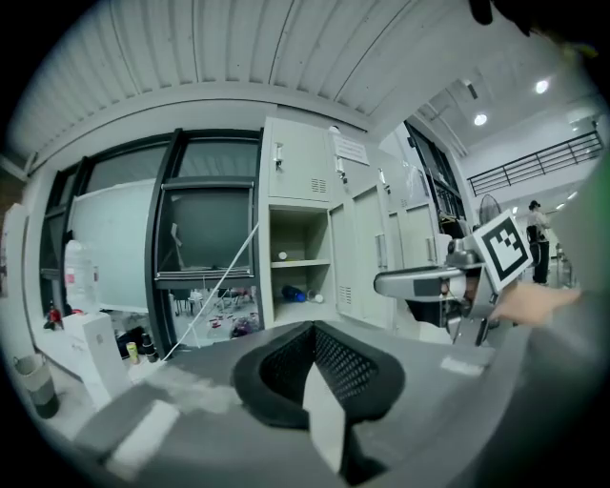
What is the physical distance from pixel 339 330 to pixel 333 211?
53.3 cm

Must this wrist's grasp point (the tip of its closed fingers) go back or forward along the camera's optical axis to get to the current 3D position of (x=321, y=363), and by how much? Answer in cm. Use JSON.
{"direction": "back", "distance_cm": 2.2}

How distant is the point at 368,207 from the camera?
40.8 cm

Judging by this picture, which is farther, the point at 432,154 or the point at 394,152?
the point at 432,154

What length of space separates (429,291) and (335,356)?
122 mm

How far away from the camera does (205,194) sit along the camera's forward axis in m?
1.097

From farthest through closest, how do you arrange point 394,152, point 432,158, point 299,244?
point 432,158 > point 394,152 > point 299,244

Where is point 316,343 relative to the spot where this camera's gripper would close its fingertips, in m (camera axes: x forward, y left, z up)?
(-0.014, 0.003, -0.019)

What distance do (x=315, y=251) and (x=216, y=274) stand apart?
31.42 inches

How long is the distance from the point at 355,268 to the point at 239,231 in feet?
3.551

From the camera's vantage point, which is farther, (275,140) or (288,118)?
(288,118)

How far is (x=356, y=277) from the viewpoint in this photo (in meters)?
0.447

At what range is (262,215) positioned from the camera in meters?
0.481

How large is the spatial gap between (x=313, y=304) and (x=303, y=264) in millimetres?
254

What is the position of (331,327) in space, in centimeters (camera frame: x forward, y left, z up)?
(9.6, -1.5, -5.9)

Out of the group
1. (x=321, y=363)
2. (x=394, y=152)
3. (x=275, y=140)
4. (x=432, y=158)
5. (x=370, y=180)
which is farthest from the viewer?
(x=432, y=158)

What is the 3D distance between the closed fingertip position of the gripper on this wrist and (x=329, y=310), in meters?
0.507

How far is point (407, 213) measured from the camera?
569 millimetres

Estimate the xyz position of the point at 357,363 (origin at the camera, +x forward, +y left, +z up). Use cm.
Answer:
(6.1, -2.5, -6.1)

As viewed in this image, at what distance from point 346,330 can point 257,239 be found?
1.094 meters

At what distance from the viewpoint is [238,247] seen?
119.0 cm

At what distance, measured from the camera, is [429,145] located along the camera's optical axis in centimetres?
312.6

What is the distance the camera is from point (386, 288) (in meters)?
0.156

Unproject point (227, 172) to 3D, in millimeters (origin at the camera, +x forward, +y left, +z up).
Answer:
(1236, 833, 750)

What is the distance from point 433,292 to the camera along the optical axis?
0.121 m

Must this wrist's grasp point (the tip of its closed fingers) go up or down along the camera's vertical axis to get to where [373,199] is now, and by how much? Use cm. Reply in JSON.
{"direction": "up", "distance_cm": 19.4}

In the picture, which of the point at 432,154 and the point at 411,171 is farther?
the point at 432,154
